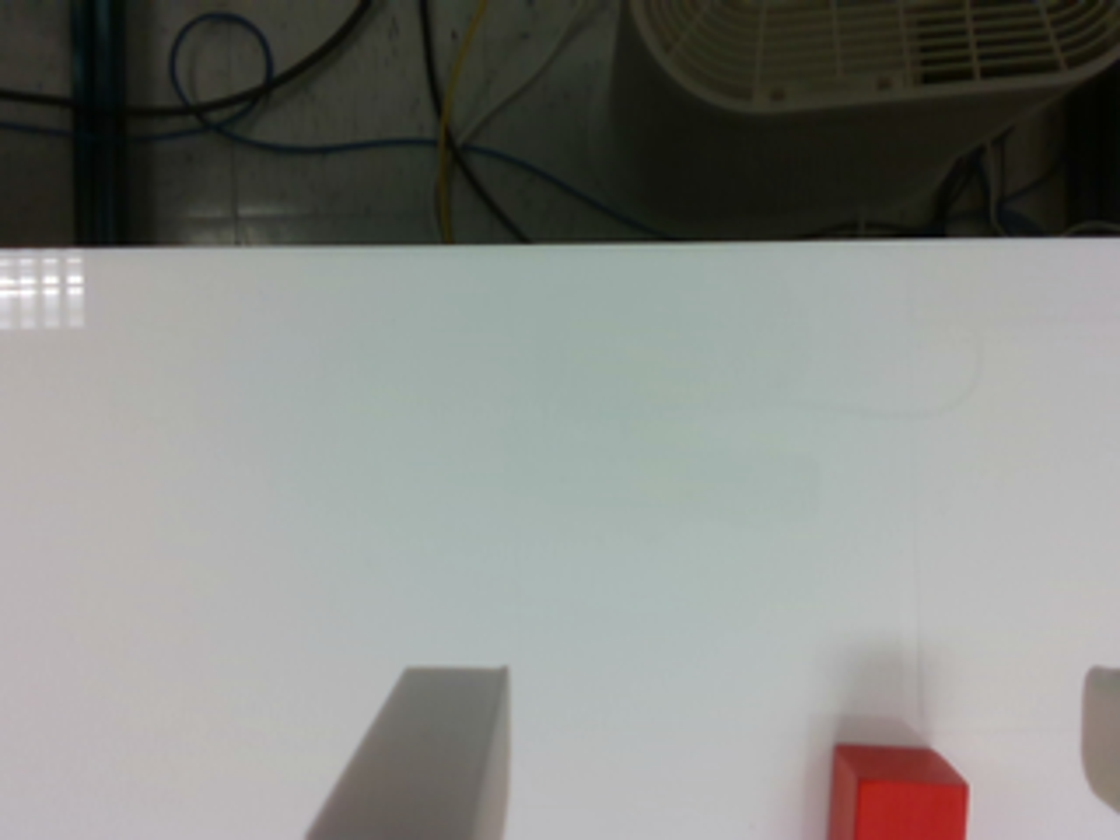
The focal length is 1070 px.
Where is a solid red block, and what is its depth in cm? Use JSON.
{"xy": [894, 792], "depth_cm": 27.5}
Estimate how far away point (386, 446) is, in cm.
30.4
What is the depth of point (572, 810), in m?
0.30
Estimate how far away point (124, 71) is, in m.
1.22
